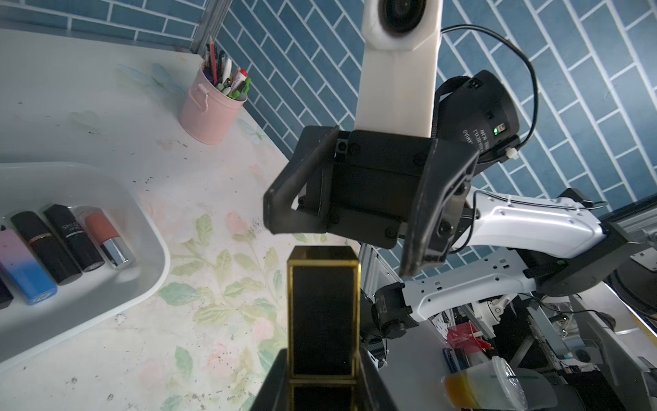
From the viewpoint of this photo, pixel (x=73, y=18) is 40.5 centimetres away.
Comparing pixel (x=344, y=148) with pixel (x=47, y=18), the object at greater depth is pixel (x=47, y=18).
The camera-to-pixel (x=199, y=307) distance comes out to 32.5 centimetres.
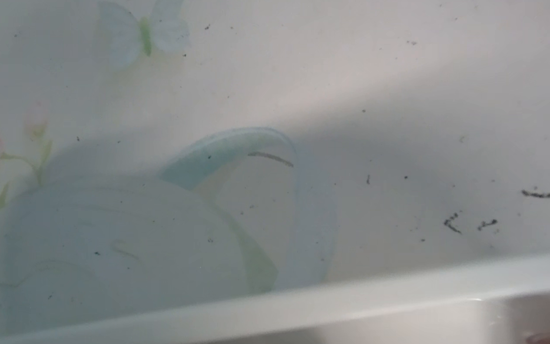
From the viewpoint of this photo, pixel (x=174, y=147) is 12.5 centimetres away.
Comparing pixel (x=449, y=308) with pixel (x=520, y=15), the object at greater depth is pixel (x=520, y=15).
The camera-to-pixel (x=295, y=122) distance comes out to 12.3 centimetres.
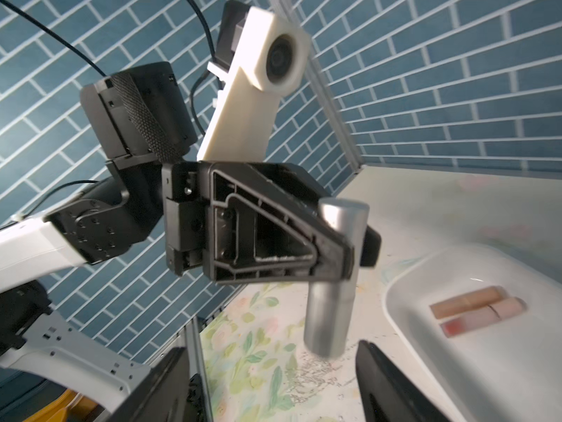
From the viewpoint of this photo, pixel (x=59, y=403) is 58.5 centimetres away.
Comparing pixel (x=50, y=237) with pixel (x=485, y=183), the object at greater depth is pixel (x=485, y=183).
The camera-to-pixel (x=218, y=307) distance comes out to 74.2 centimetres.
